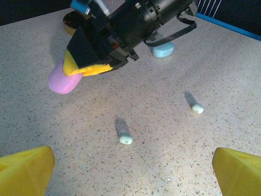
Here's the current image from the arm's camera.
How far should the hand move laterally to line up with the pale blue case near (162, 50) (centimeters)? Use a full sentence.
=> With respect to the gripper tips, the lateral displacement of the pale blue case near (162, 50) is 7.1cm to the right.
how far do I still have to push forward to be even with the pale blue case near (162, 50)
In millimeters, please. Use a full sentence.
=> Measured along the approach axis, the fingertips are short of the pale blue case near (162, 50) by 331mm.
